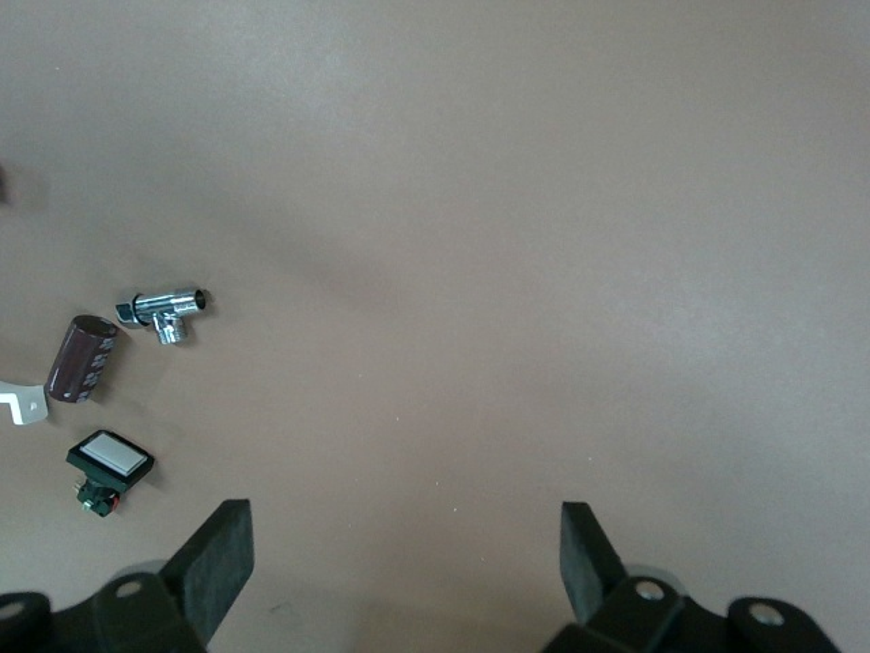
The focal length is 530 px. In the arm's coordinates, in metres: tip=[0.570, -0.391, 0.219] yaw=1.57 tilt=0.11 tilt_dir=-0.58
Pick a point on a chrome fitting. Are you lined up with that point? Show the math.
Chrome fitting: pixel (161, 312)
Going straight down, the gripper lands at: (442, 364)
Error right in the image ≈ -0.199 m
Error up in the image ≈ 0.042 m
Image right, in the arm's axes = (cos(yaw), sin(yaw)) = (cos(1.57), sin(1.57)) = (0.001, 1.000)
Image up, in the arm's axes = (-sin(yaw), cos(yaw)) = (-1.000, 0.001)
Move = error right × image right + error up × image up = -0.199 × (0.001, 1.000) + 0.042 × (-1.000, 0.001) = (-0.042, -0.199) m
Target = tip + move = (0.570, -0.391) + (-0.042, -0.199) = (0.528, -0.590) m
Length of the move = √((-0.042)² + (-0.199)²) = 0.203 m
Lined up (within 0.02 m)? 0.203 ≥ 0.02, so no
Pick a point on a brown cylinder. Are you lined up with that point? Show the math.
Brown cylinder: pixel (89, 340)
Going straight down, the gripper lands at: (442, 364)
Error right in the image ≈ -0.253 m
Error up in the image ≈ 0.023 m
Image right, in the arm's axes = (cos(yaw), sin(yaw)) = (cos(1.57), sin(1.57)) = (0.001, 1.000)
Image up, in the arm's axes = (-sin(yaw), cos(yaw)) = (-1.000, 0.001)
Move = error right × image right + error up × image up = -0.253 × (0.001, 1.000) + 0.023 × (-1.000, 0.001) = (-0.023, -0.253) m
Target = tip + move = (0.570, -0.391) + (-0.023, -0.253) = (0.547, -0.644) m
Length of the move = √((-0.023)² + (-0.253)²) = 0.254 m
Lined up (within 0.02 m)? 0.254 ≥ 0.02, so no
